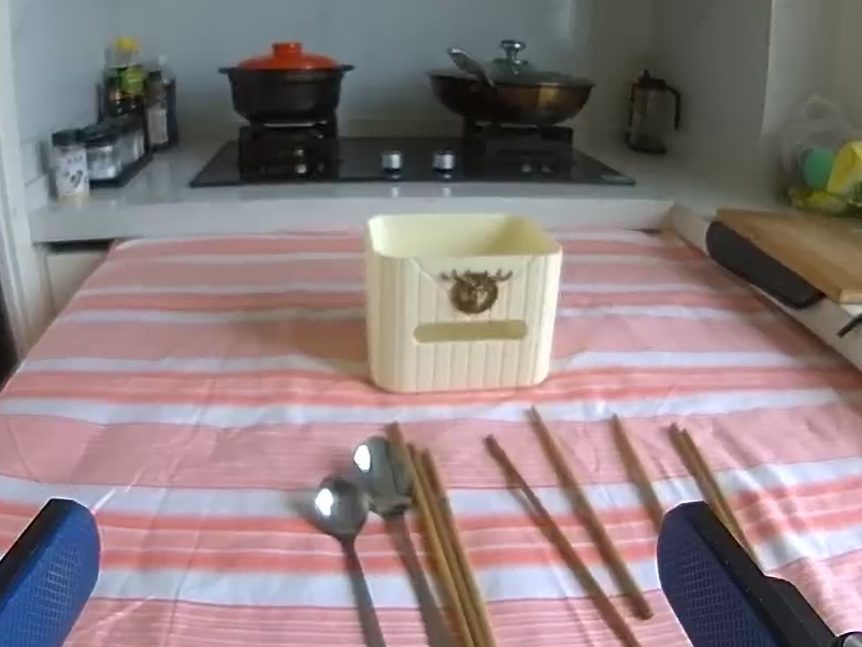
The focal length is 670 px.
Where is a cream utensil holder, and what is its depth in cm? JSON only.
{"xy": [462, 291], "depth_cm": 53.5}
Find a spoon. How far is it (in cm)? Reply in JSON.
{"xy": [390, 490], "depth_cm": 43.8}
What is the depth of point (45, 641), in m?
0.085
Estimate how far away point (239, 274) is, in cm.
81.8
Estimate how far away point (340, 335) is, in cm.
66.7
